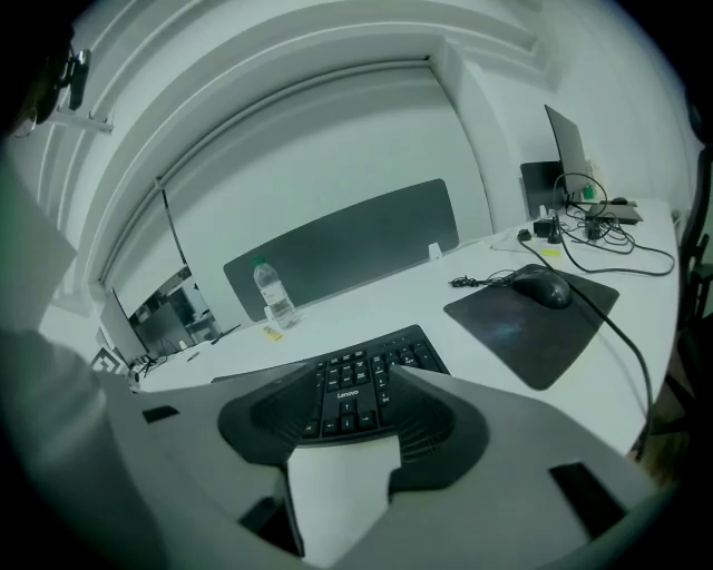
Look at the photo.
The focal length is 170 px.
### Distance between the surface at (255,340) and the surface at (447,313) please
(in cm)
52.1 centimeters

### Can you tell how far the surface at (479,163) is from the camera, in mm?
649 millimeters

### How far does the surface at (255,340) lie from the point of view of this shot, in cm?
46.0 centimeters

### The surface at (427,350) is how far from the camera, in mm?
195 millimeters

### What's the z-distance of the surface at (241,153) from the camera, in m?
0.611 meters

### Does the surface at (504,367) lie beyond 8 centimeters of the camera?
yes

